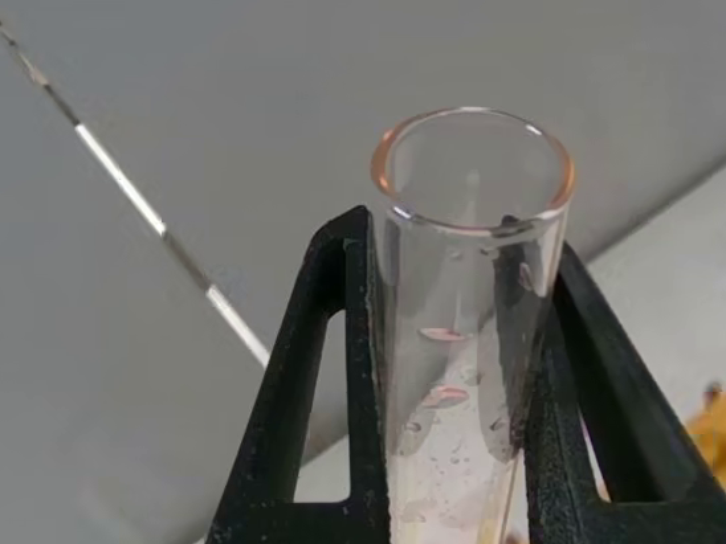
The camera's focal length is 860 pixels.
Q1. the camera and point (111, 45) more than 21 cm apart?
[1] Yes [2] No
A1. 1

Q2. the camera and the tube @ (460, 327) more than 6 cm apart?
[1] Yes [2] No
A2. 1

Q3. the camera and point (606, 252) more than 40 cm apart?
[1] No [2] Yes
A3. 2

